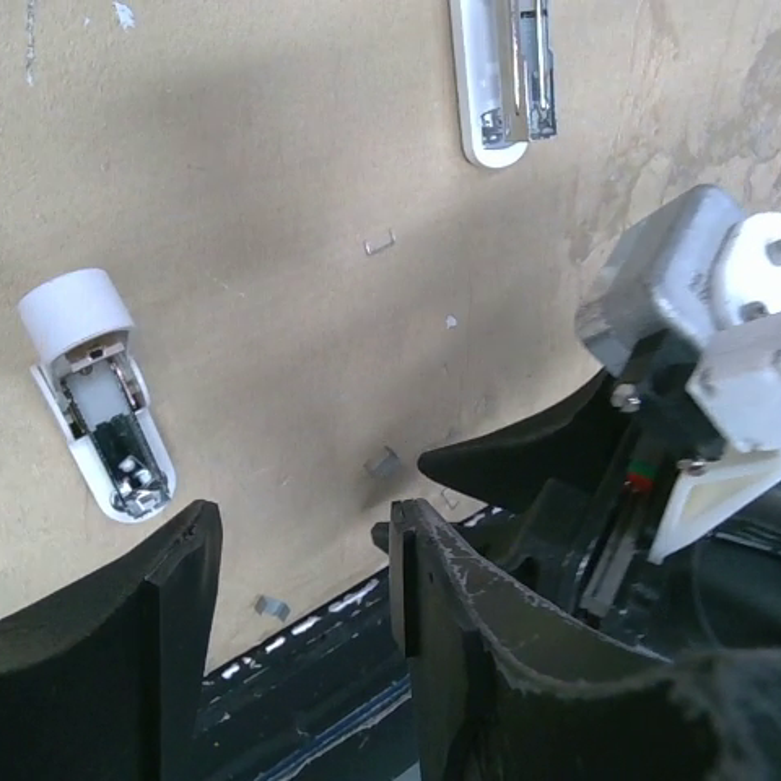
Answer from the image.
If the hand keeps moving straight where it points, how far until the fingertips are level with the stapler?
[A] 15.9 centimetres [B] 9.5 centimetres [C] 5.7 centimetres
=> C
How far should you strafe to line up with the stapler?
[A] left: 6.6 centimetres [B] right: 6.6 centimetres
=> A
